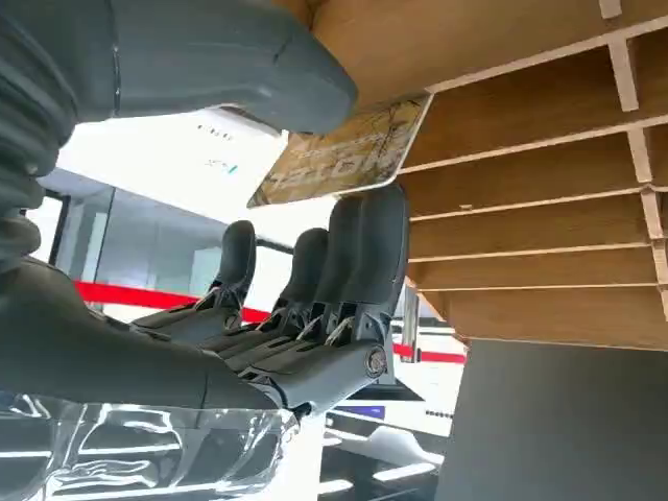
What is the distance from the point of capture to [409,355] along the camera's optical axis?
2003 mm

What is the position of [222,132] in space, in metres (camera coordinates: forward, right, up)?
(0.283, -0.069, 0.074)

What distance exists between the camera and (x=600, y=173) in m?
0.14

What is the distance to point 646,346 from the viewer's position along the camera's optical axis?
0.18 metres

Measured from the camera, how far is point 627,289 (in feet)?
0.61

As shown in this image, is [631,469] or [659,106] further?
[631,469]

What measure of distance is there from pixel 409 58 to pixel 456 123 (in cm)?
2.8

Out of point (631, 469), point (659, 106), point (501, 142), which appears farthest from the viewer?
point (631, 469)

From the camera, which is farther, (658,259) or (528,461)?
(528,461)

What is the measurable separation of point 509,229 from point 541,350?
13.6 centimetres

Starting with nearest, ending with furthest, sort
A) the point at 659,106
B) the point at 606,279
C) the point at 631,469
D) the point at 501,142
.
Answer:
1. the point at 659,106
2. the point at 501,142
3. the point at 606,279
4. the point at 631,469

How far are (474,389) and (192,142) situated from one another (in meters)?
0.24

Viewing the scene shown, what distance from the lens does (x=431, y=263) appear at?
21.8 cm

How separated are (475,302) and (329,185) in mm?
133

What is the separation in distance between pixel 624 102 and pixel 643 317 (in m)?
0.11

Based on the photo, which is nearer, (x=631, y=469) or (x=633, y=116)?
(x=633, y=116)

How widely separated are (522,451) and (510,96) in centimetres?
20.1

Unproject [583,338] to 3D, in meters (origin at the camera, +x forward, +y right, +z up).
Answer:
(0.192, 0.109, -0.038)

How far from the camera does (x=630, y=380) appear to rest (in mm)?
236

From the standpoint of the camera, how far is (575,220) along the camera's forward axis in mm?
159

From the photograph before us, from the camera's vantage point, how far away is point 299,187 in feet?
0.43

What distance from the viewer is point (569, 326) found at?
7.75 inches

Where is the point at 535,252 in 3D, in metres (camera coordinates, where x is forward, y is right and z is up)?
(0.165, 0.075, -0.001)
